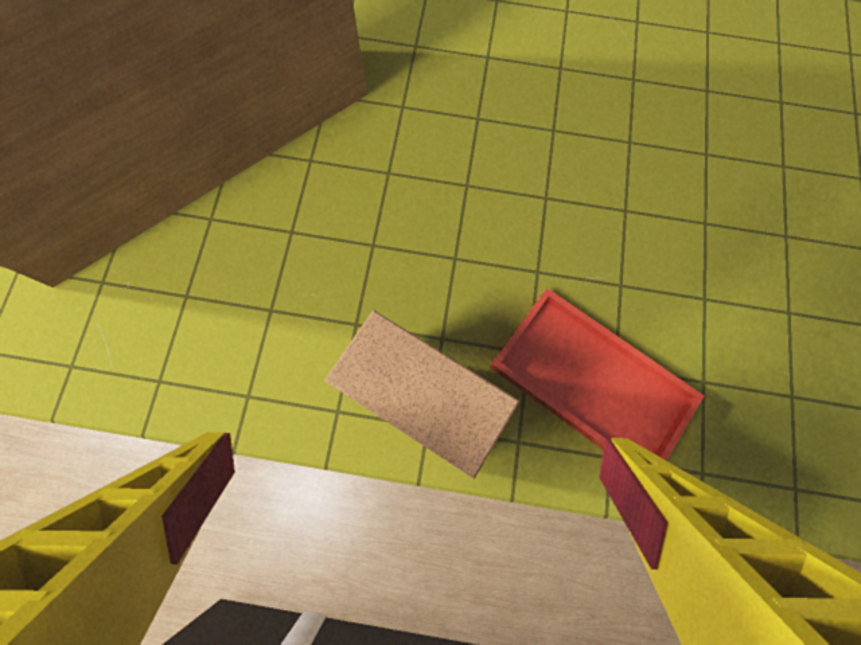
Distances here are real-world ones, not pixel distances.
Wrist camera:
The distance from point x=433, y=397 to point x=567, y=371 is 12 centimetres.
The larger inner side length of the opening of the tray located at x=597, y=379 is 9 centimetres.
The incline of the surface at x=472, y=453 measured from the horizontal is 0°.
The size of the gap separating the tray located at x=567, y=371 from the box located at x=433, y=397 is 2 centimetres.
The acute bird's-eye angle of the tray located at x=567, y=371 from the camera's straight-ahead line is 58°.
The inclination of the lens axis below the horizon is 75°.
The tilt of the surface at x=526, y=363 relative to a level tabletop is 0°.
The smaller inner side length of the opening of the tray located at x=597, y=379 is 5 centimetres.
